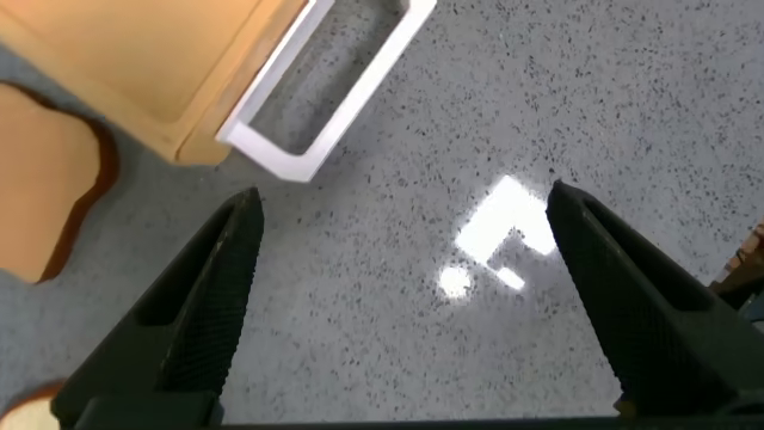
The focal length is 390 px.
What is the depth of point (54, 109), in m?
0.250
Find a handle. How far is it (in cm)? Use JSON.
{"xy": [368, 87], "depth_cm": 22.9}
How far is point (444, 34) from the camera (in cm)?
26.8
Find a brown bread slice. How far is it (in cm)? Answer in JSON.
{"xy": [43, 179], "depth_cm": 24.5}
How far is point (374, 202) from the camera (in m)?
0.278
